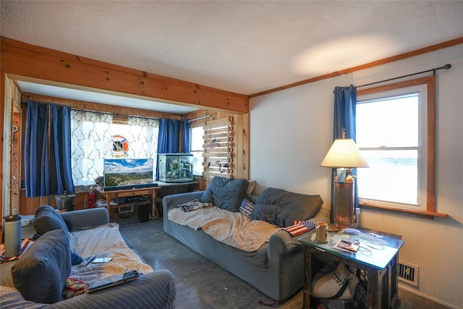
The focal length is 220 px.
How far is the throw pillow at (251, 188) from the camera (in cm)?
352.4
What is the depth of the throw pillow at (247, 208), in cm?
317.2
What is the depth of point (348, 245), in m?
1.68
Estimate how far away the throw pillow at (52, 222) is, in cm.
183.0
